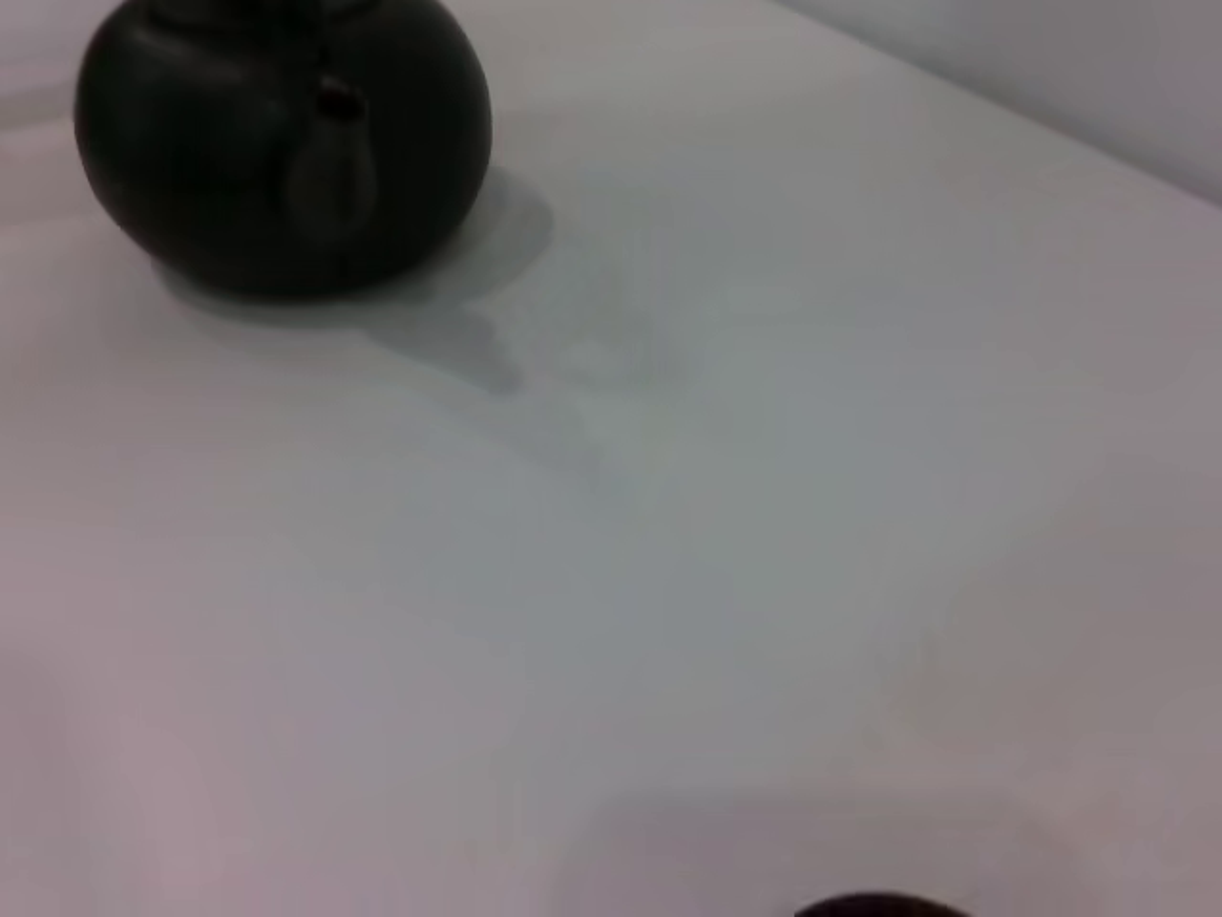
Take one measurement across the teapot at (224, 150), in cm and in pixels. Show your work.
Actual span ≈ 12.3 cm
Endpoints: (79, 150), (489, 150)
Span in pixels = 489 − 79 = 410 px
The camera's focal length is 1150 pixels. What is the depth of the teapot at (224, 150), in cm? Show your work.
Depth = focal length × actual span / span in pixels = 1150 × 12.3 / 410 = 34.5 cm
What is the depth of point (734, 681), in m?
0.254
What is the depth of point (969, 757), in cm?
23.8
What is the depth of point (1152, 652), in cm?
25.8
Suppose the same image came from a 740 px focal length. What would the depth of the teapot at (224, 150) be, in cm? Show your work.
Depth = focal length × actual span / span in pixels = 740 × 12.3 / 410 = 22.2 cm
